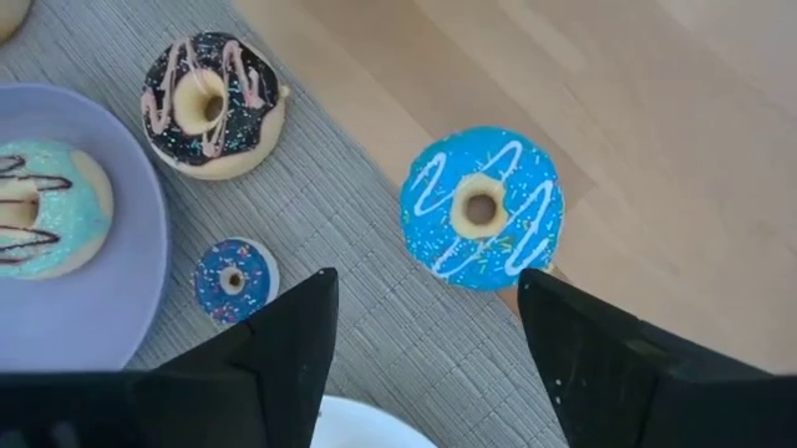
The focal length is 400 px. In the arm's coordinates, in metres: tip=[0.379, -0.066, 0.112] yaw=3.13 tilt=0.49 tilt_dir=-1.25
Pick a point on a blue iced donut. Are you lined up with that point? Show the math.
Blue iced donut: at (482, 224)
Where the gripper would land: (450, 280)
Gap right in the image ≈ 0.017 m
Gap up in the image ≈ 0.028 m
Image right, in the arm's axes = (cos(yaw), sin(yaw)) = (cos(3.13), sin(3.13)) = (-1.000, 0.012)
Image up, in the arm's axes = (-sin(yaw), cos(yaw)) = (-0.012, -1.000)
Move = gap right × image right + gap up × image up = 0.017 × (-1.000, 0.012) + 0.028 × (-0.012, -1.000) = (-0.017, -0.028) m
Goal = tip + move = (0.379, -0.066) + (-0.017, -0.028) = (0.362, -0.094) m
Distance to move = √((-0.017)² + (-0.028)²) = 0.033 m
Lined up (within 0.02 m)? 0.033 ≥ 0.02, so no
